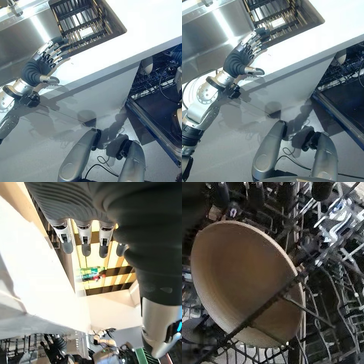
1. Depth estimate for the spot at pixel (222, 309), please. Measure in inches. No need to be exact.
16 in
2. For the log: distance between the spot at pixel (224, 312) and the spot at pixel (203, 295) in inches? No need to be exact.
2 in
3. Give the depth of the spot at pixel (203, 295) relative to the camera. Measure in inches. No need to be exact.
16 in
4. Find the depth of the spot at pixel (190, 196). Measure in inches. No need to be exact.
3 in
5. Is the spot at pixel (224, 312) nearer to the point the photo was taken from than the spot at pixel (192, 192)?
no
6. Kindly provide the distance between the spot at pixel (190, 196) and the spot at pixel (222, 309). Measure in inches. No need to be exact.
14 in
